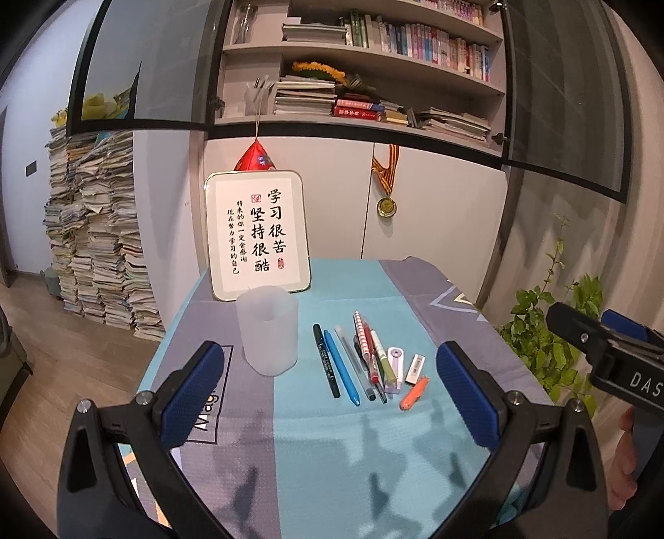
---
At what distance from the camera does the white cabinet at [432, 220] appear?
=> About 803 mm
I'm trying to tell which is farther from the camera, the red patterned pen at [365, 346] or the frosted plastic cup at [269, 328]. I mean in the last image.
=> The red patterned pen
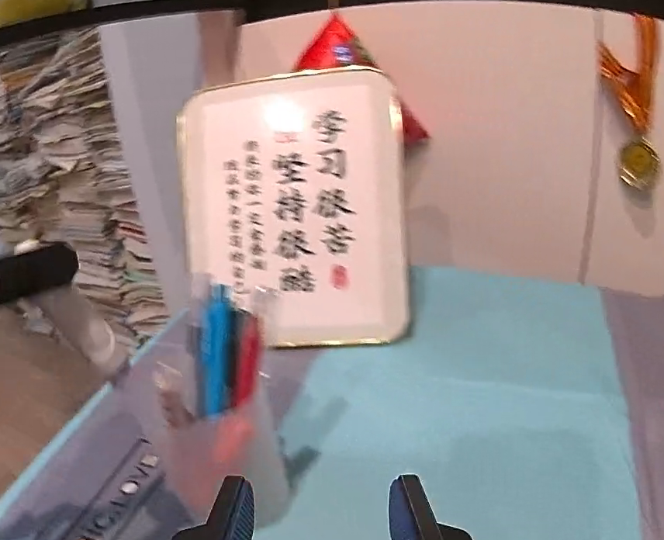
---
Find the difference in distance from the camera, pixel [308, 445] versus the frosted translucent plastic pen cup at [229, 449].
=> About 88 mm
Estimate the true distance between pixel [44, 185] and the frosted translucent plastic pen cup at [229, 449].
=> About 1215 mm
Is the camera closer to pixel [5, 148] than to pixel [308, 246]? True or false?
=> False
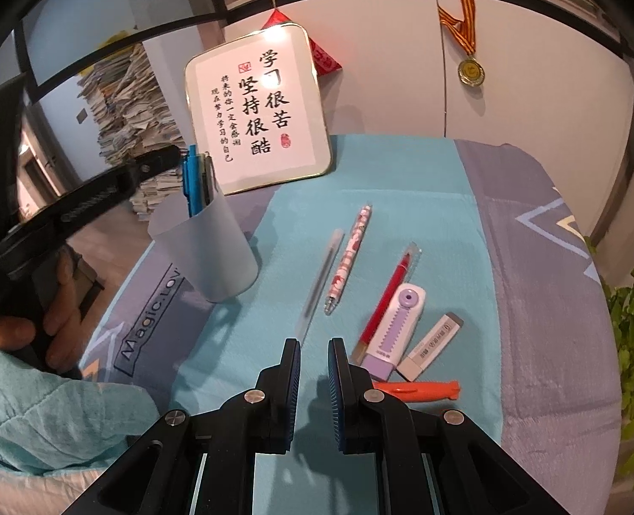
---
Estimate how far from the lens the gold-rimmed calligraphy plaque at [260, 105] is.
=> About 311 mm
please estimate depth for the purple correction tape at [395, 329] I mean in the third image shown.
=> About 170 mm
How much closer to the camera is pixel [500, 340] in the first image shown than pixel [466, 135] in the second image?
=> 238 mm
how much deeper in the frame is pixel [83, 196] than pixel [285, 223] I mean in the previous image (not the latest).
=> About 663 mm
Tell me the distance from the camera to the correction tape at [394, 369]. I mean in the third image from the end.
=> About 312 mm
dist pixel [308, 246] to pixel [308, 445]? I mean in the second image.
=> About 170 mm
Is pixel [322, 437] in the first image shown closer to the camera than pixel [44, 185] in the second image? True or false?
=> True
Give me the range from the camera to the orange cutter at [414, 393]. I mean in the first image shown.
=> About 277 mm
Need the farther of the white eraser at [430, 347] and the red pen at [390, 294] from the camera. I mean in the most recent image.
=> The red pen
